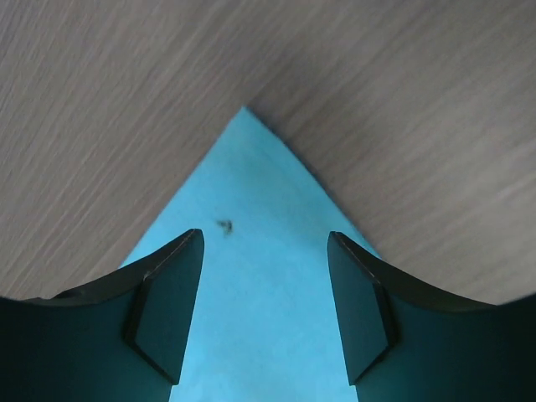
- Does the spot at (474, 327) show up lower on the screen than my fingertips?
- Yep.
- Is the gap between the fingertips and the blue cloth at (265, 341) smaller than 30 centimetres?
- Yep.
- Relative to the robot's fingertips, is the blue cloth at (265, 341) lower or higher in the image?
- Lower.
